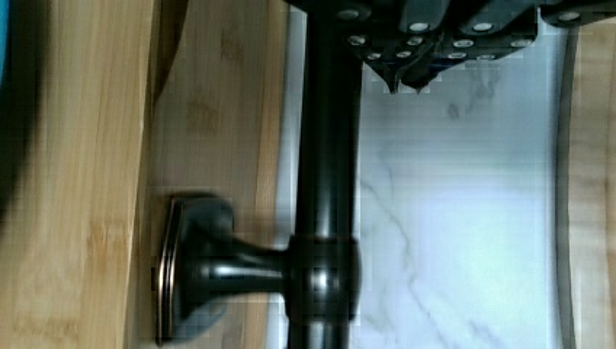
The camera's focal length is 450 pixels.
If you measured straight from the spot at (394, 210) to the spot at (464, 105) with a ruler, what would you get?
(1) 37 millimetres (2) 59 millimetres
Answer: (2)
How far would I have to move to get from the spot at (449, 298) to the spot at (289, 92) in a straight line?
(1) 238 millimetres (2) 124 millimetres
Answer: (2)
what is distance of the spot at (394, 210) to the camera
(1) 45 millimetres (2) 21 millimetres (3) 99 millimetres (4) 215 millimetres
Answer: (4)
What's the distance to the spot at (554, 74) from the camera position?
(1) 206 millimetres (2) 664 millimetres (3) 370 millimetres (4) 1192 millimetres
Answer: (1)
Checking: how far is the spot at (554, 74) from the spot at (510, 208)?
(1) 138 millimetres (2) 65 millimetres (3) 294 millimetres (4) 626 millimetres
Answer: (2)
I want to know how far the spot at (289, 92) is from the camera.
(1) 224 millimetres (2) 122 millimetres
Answer: (1)
Estimate depth: the spot at (464, 105).
(1) 211 millimetres (2) 75 millimetres (3) 126 millimetres
Answer: (1)
